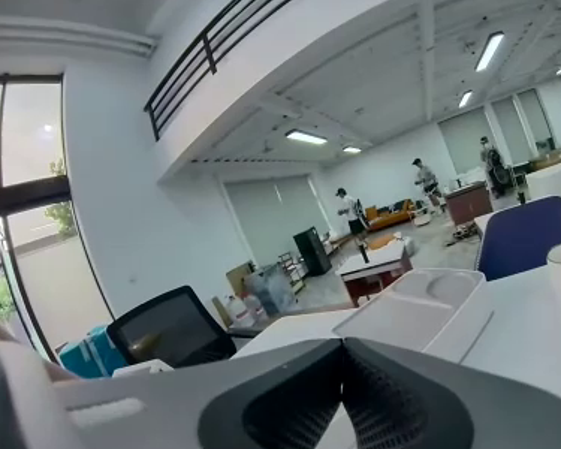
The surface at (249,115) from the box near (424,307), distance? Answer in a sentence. I get 313 centimetres.
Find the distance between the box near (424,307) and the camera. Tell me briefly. Maybe 32 centimetres.
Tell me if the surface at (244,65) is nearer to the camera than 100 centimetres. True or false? false
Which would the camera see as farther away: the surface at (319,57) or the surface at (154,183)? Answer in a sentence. The surface at (154,183) is the more distant one.
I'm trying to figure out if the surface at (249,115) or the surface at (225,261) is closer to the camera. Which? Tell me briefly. Looks like the surface at (249,115).
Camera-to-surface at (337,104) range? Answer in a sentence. The camera is 324 centimetres from the surface at (337,104).
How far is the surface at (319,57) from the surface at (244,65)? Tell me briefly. roughly 78 centimetres
